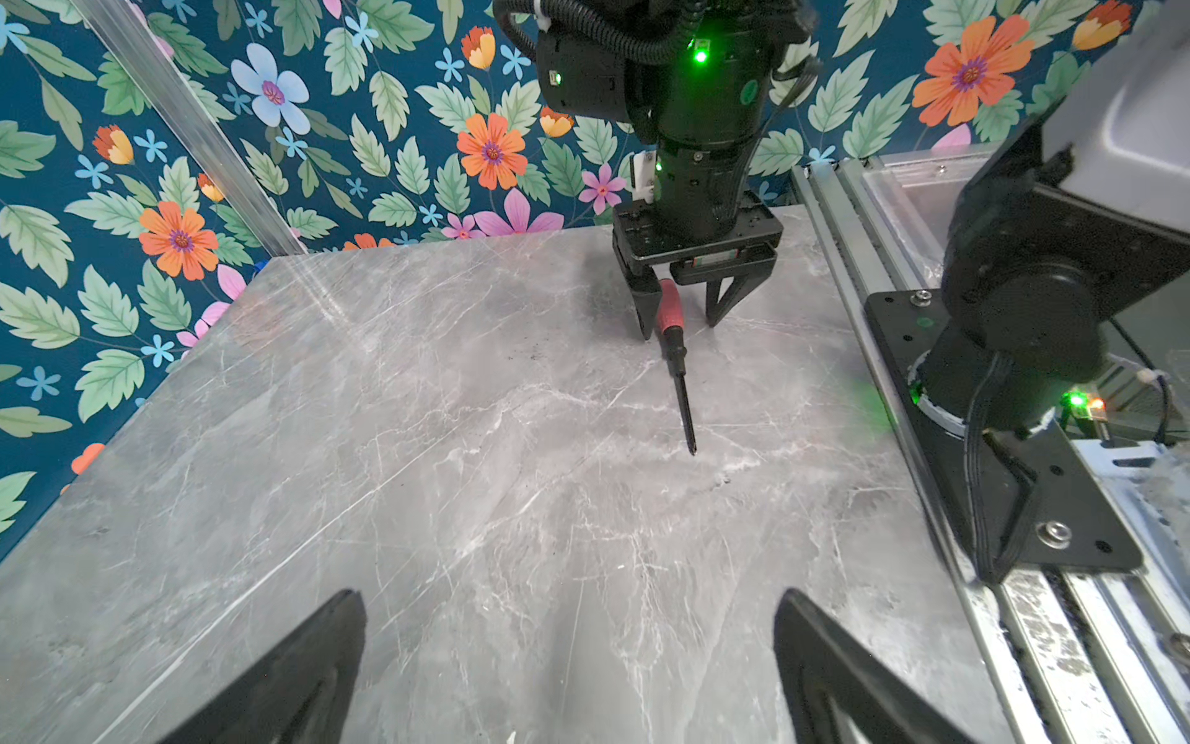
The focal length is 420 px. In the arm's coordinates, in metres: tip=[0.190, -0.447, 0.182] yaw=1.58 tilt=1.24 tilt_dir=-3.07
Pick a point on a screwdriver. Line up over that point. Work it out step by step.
Screwdriver: pixel (671, 321)
Going straight down, the gripper lands at: (643, 713)
Error right in the image ~ 0.054 m
Error up in the image ~ 0.247 m
Image right, in the arm's axes = (cos(yaw), sin(yaw)) = (cos(1.58), sin(1.58)) = (-0.009, 1.000)
Image up, in the arm's axes = (-sin(yaw), cos(yaw)) = (-1.000, -0.009)
Move = error right * image right + error up * image up = 0.054 * (-0.009, 1.000) + 0.247 * (-1.000, -0.009) = (-0.247, 0.052) m
Goal = tip + move = (0.190, -0.447) + (-0.247, 0.052) = (-0.057, -0.395) m
Distance to move = sqrt((-0.247)**2 + 0.052**2) = 0.252 m
Lined up before moving (within 0.02 m)? 0.252 >= 0.02, so no
